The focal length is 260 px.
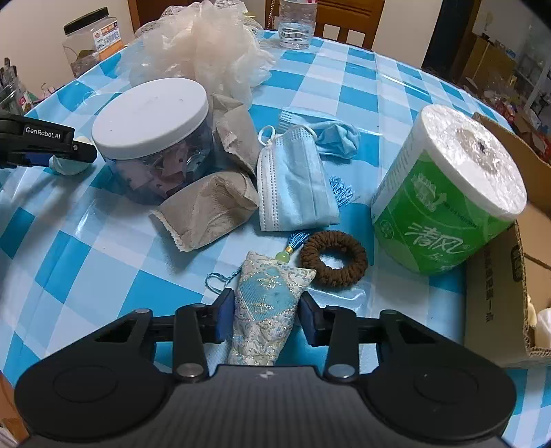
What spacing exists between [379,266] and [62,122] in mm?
456

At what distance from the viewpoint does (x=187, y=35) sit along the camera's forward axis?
0.566 feet

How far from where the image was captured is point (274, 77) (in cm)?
31.6

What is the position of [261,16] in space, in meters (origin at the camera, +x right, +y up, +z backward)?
(-0.047, 1.696, -1.437)

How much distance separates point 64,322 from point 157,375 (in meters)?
0.17

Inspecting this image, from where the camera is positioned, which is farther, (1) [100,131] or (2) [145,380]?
(1) [100,131]

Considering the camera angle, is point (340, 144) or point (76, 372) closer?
point (76, 372)

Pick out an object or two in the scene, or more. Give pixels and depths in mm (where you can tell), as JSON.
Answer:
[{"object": "open cardboard box", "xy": [510, 276]}, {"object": "white-lidded clear jar", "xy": [152, 138]}, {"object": "brown scrunchie", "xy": [333, 258], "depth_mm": 182}, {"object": "green-wrapped toilet roll", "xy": [448, 186], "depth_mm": 112}, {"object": "pale mesh bath pouf", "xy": [203, 55]}]

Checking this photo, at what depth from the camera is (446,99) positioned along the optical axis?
0.35 metres

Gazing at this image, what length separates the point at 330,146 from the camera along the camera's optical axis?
0.754 feet

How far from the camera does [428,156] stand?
0.12 metres

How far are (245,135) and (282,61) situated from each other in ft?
0.86

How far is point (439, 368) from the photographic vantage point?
2.05 inches

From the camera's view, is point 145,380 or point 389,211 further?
point 389,211

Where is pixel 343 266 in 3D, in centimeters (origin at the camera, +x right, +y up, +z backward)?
(5.5, -2.2, -17.9)

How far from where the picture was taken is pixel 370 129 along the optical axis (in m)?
0.27

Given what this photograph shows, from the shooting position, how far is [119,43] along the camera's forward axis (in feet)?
1.08

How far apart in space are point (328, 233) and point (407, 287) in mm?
77
